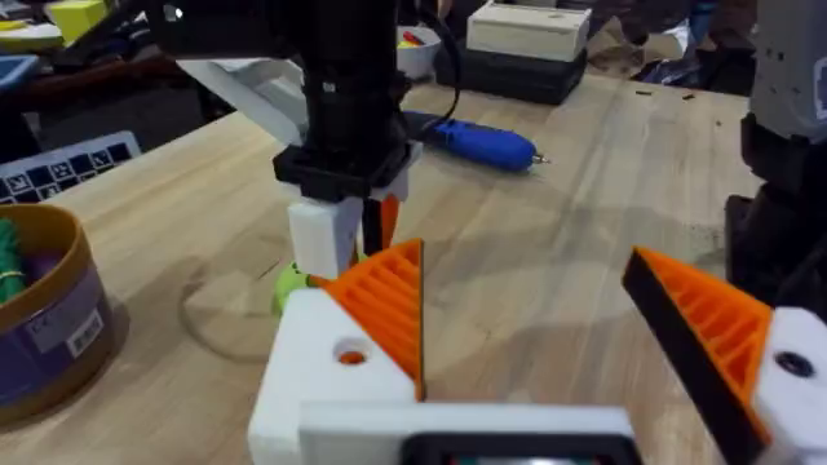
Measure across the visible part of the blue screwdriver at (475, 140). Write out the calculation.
Real size ~ 4.4 cm
Edge pixels: (471, 160), (479, 126)
Apparent size = sqrt((479 - 471)**2 + (160 - 126)**2) = 35 px
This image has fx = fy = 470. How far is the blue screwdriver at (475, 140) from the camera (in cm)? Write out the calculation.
Distance from the camera = focal length * real size / apparent size = 470 * 4.4 / 35 = 59.1 cm
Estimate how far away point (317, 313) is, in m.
0.15
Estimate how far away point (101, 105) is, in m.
3.35
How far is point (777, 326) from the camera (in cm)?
15.0
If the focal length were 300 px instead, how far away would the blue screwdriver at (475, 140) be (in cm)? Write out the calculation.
Distance from the camera = focal length * real size / apparent size = 300 * 4.4 / 35 = 37.7 cm
